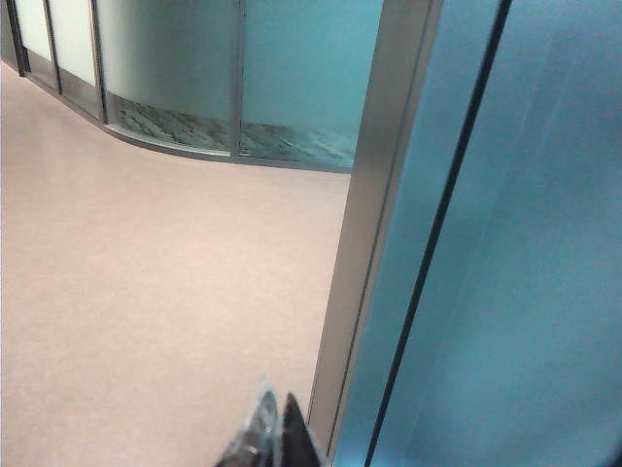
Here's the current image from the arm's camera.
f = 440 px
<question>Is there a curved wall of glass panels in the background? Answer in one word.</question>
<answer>Yes</answer>
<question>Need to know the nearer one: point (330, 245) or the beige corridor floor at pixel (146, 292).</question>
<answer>the beige corridor floor at pixel (146, 292)</answer>
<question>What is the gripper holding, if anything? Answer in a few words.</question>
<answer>Nothing visible</answer>
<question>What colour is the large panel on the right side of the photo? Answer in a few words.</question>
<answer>Blue</answer>
